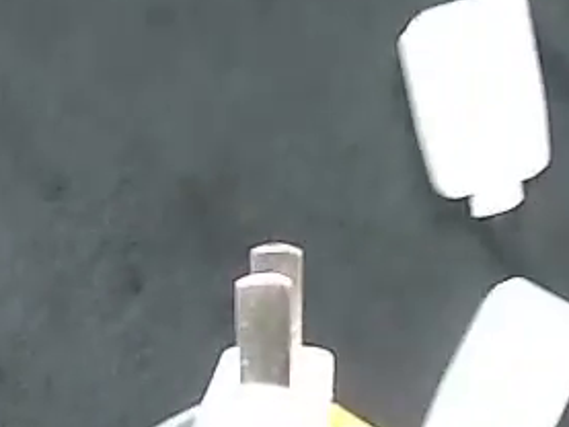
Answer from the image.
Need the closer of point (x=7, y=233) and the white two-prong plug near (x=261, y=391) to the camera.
The white two-prong plug near (x=261, y=391).

